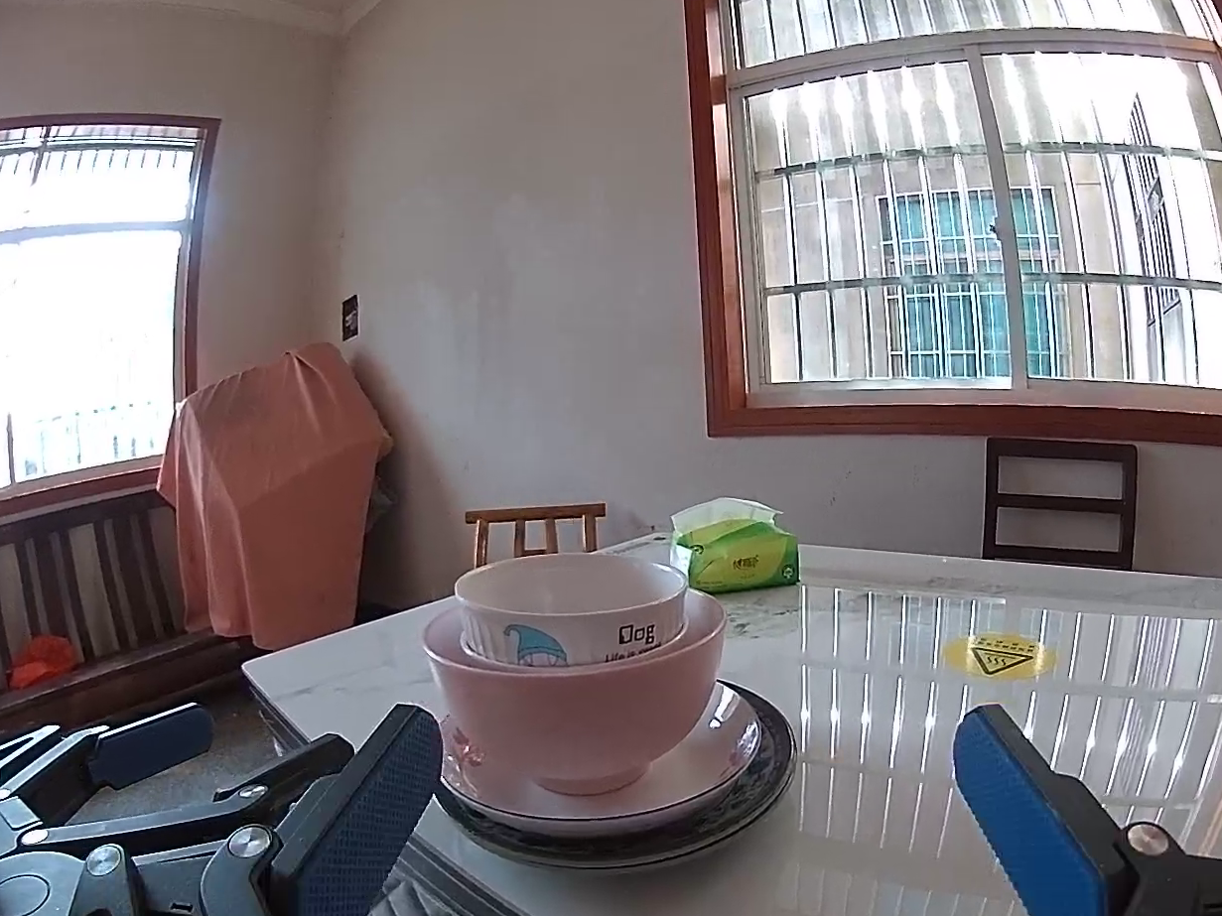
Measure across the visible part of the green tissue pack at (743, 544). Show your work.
Physical span ≈ 14.2 cm
Edges: (671, 547), (796, 542)
Span in pixels = sqrt((796 - 671)^2 + (547 - 542)^2) = 125 px
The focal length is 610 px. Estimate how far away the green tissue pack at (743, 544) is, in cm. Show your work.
Distance from the camera = focal length * physical span / span in pixels = 610 * 14.2 / 125 = 69.3 cm
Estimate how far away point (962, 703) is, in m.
0.39
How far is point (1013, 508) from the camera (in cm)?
119.0
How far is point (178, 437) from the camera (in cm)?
175.4
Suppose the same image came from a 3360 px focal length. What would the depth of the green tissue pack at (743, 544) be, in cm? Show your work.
Distance from the camera = focal length * physical span / span in pixels = 3360 * 14.2 / 125 = 381.7 cm
